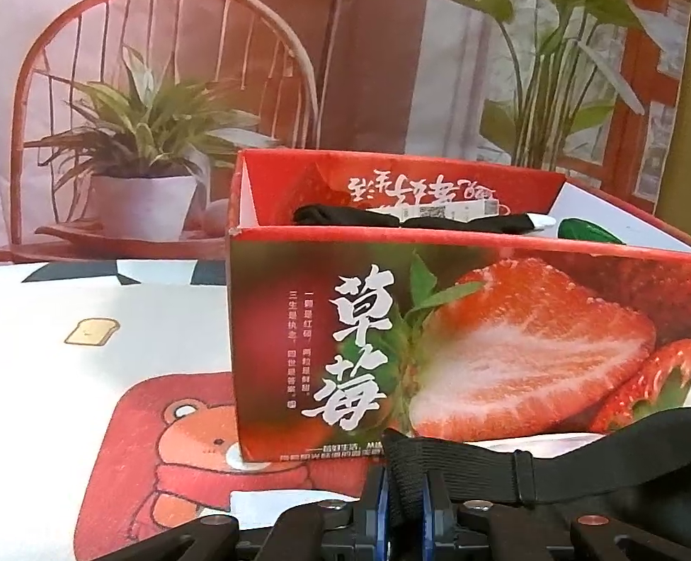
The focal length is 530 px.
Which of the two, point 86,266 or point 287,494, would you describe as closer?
point 287,494

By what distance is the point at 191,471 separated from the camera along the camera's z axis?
10.44 inches

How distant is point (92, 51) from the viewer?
550mm

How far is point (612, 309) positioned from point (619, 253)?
1.36 inches

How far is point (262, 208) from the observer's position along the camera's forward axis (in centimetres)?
42.9

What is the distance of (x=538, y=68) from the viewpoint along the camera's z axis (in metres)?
0.596

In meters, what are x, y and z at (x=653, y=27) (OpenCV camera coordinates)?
(0.398, -0.361, 0.569)

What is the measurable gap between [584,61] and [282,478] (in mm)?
610

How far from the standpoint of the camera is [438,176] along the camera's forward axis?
0.447m

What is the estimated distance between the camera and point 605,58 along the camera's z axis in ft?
1.932

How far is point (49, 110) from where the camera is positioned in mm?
572

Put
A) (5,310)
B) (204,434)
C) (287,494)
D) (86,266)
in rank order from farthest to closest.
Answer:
(86,266)
(5,310)
(204,434)
(287,494)

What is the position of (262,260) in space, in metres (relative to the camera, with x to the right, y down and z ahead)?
(-0.036, -0.009, 0.229)

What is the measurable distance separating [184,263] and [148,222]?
13.9 centimetres

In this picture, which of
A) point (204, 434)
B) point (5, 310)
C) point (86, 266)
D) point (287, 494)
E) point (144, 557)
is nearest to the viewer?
point (144, 557)

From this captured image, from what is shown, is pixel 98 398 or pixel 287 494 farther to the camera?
pixel 98 398

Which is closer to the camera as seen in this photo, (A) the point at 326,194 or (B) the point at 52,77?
(A) the point at 326,194

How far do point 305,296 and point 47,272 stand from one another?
1.345 ft

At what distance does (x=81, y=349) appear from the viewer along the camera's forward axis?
368 mm

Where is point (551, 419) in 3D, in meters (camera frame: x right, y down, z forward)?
(0.124, 0.082, 0.295)

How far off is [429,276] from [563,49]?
19.99 inches

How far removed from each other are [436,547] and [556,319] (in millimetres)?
203

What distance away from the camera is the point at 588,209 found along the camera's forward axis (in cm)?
42.0
